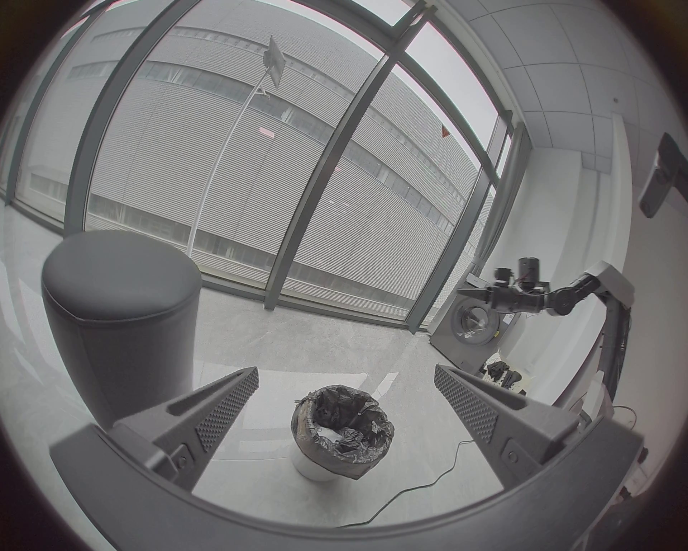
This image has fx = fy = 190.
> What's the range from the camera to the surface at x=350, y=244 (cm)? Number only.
129.1
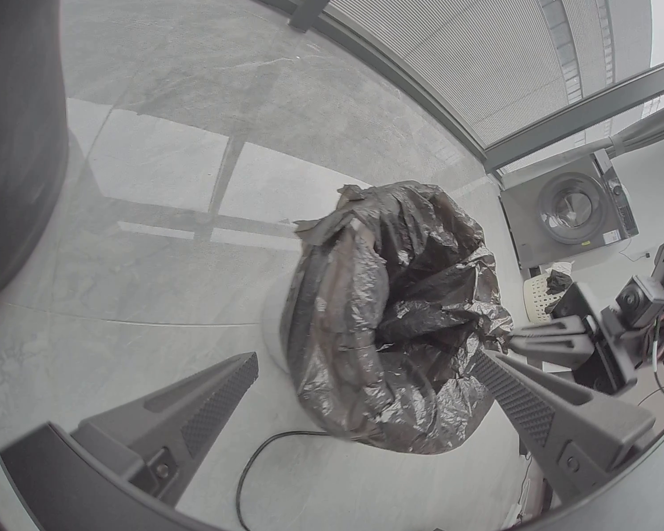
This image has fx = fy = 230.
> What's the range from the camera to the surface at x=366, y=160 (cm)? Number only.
53.5
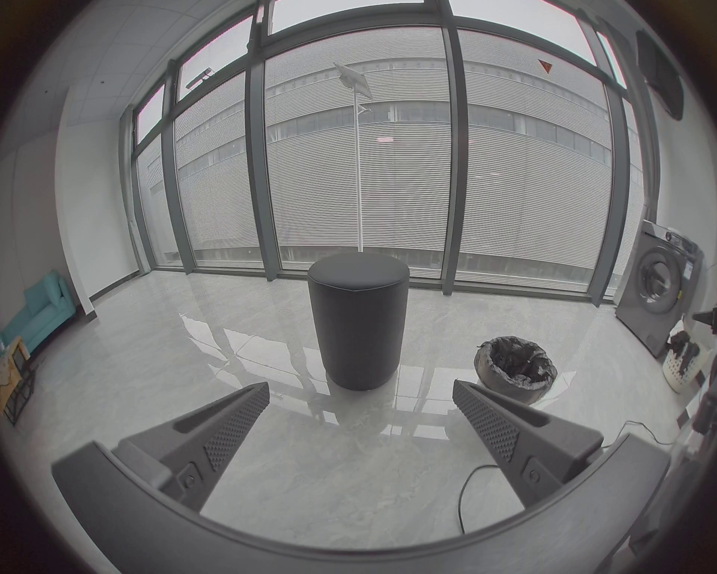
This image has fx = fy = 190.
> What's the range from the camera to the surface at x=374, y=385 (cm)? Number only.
67.0
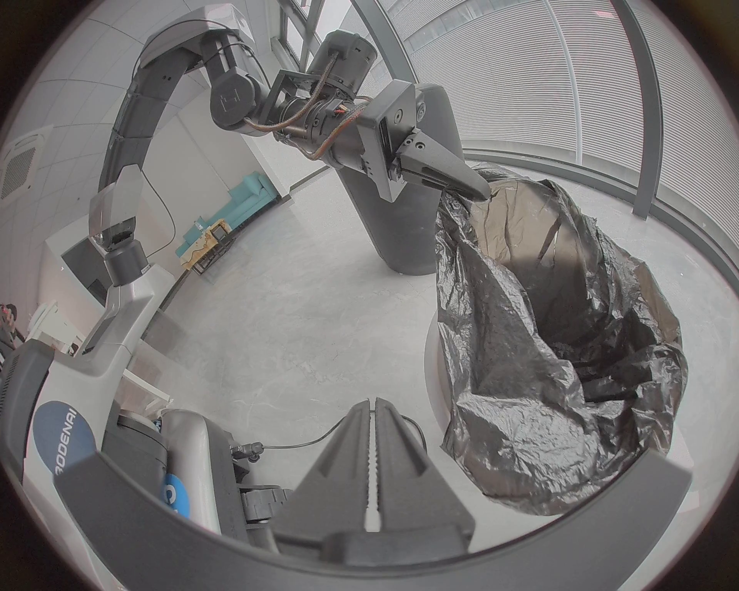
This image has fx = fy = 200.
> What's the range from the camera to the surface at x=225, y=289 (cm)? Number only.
135.0
